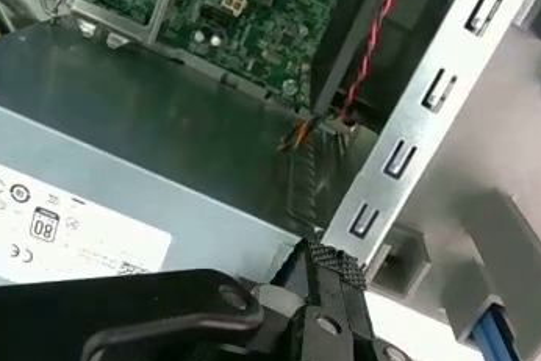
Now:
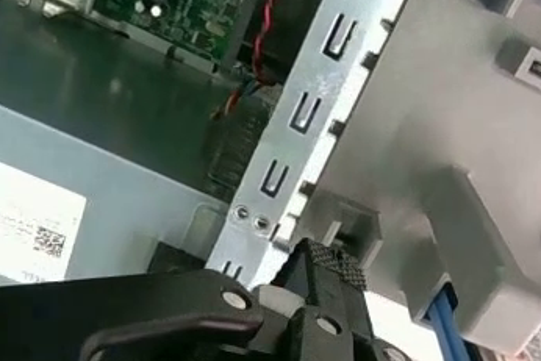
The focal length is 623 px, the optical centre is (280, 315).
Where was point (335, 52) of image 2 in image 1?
[433, 104]
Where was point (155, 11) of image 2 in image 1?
[215, 41]
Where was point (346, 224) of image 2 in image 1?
[395, 247]
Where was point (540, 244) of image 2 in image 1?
out of view
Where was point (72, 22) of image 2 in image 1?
[132, 51]
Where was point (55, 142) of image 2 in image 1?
[145, 183]
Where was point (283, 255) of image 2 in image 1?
hidden
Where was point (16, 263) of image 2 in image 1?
hidden
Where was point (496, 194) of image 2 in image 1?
[539, 216]
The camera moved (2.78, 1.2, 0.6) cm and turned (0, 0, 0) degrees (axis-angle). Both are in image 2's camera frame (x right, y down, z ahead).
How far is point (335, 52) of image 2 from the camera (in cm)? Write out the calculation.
Same point in image 1: (433, 104)
Lens distortion: small
With the camera's turn undone = (433, 104) rotated by (0, 0, 0) degrees = (433, 104)
Disparity in x = 433 - 335 = 98 px
Pixels from centre = 433 - 280 = 153 px
Depth = (focal length * move right - pixels from centre * move ahead) / disparity = (623 * 2.78 - 153 * 0.6) / 98 = (1731.94 - 91.8) / 98 = 1640.14 / 98 = 16.7 cm
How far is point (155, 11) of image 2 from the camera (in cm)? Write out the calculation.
Same point in image 1: (215, 41)
Lens distortion: small
With the camera's turn undone = (215, 41) rotated by (0, 0, 0) degrees = (215, 41)
Disparity in x = 215 - 155 = 60 px
Pixels from centre = 215 - 280 = -65 px
Depth = (focal length * move right - pixels from centre * move ahead) / disparity = (623 * 2.78 - (-65) * 0.6) / 60 = (1731.94 - (-39)) / 60 = 1770.94 / 60 = 29.5 cm
